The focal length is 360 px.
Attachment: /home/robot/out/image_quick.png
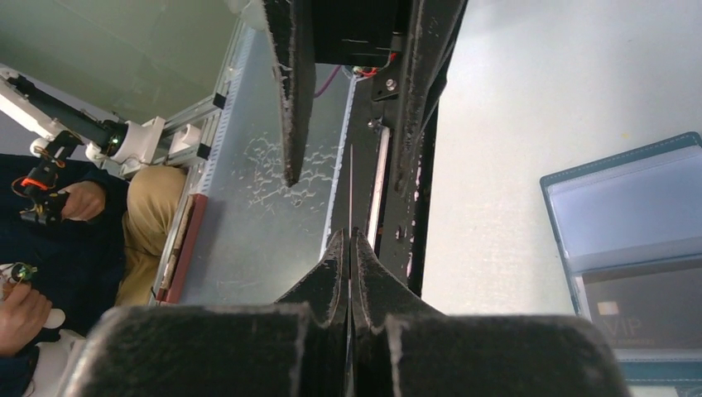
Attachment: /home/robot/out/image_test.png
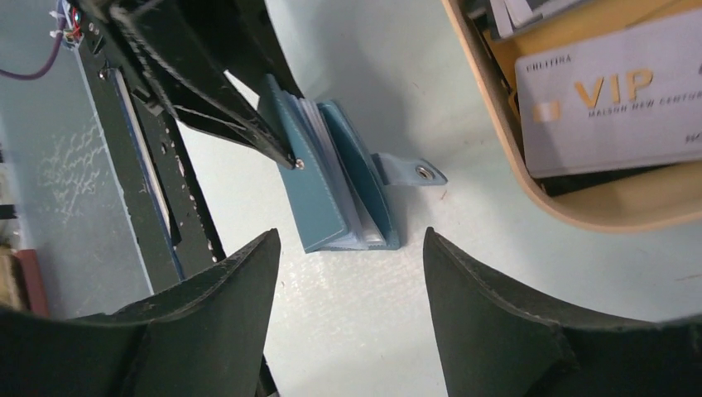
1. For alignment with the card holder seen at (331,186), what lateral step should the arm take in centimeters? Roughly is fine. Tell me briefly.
For the card holder seen at (331,186): 1cm left.
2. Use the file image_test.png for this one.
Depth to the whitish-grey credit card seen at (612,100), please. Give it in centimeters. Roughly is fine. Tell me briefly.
15cm from the camera.
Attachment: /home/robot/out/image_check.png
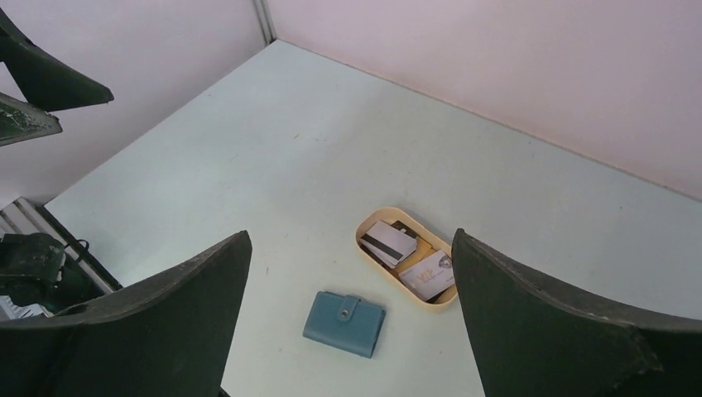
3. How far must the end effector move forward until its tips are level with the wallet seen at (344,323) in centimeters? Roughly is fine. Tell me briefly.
10cm or so.
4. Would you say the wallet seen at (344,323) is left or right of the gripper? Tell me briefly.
Left, as far as I can tell.
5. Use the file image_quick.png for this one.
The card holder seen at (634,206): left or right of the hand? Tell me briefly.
Pretty sure it's right.
